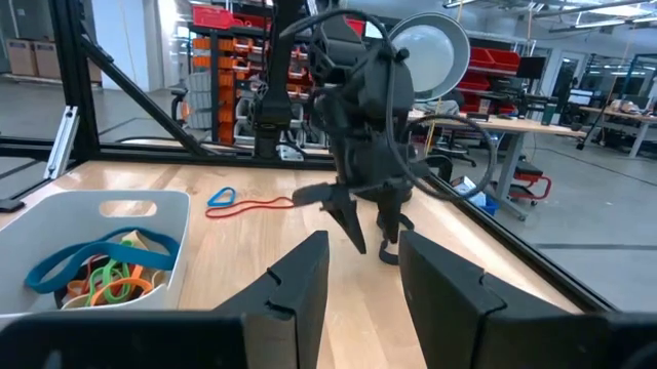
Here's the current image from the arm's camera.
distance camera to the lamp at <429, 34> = 45.5 cm
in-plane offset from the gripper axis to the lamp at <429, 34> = Right by 12.5 cm, up by 9.0 cm
